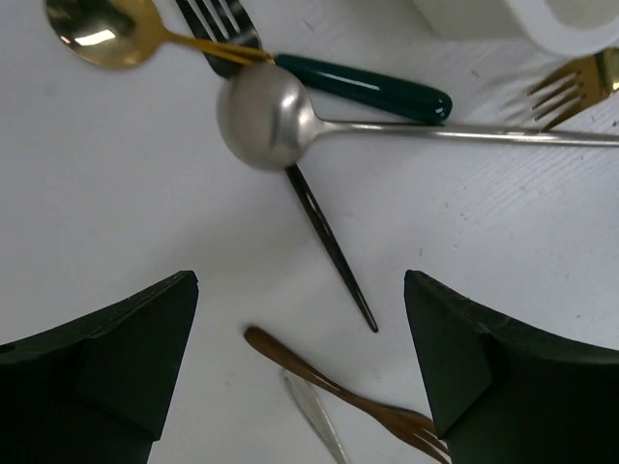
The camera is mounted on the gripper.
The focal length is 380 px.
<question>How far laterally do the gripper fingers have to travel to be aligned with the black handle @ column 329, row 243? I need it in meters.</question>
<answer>right 0.015 m</answer>
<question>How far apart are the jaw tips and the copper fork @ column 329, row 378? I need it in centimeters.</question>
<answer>11.9 cm</answer>
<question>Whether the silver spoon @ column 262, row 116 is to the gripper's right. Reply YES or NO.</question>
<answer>NO</answer>
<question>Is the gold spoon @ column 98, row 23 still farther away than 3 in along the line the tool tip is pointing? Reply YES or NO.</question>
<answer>YES</answer>
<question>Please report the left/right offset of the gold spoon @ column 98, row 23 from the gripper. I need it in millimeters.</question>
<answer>left 86 mm</answer>
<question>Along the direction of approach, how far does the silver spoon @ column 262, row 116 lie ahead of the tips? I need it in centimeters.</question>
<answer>7.2 cm</answer>
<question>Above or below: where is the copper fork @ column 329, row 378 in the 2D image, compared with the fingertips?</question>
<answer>below</answer>
